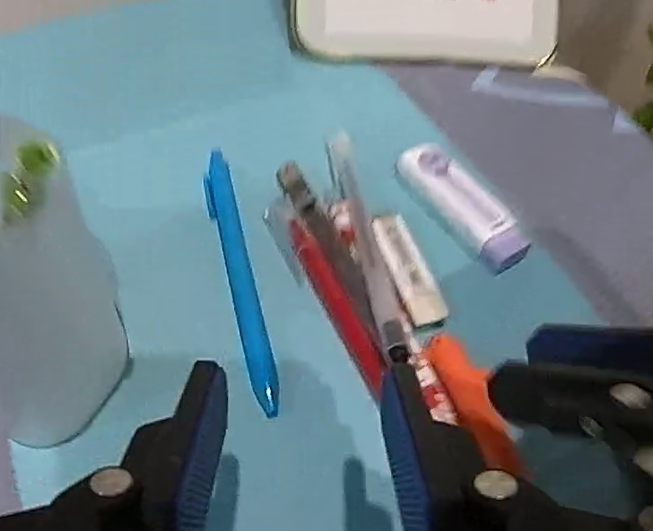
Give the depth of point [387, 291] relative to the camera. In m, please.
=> Close to 0.219 m.
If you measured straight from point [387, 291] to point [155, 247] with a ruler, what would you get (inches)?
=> approx 4.1 in
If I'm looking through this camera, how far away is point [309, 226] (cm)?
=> It's 24.6 cm away.
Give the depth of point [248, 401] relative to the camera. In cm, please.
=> Estimated at 19.6 cm.
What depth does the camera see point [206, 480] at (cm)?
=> Around 9.6 cm.
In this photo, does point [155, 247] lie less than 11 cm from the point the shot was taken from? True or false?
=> False.
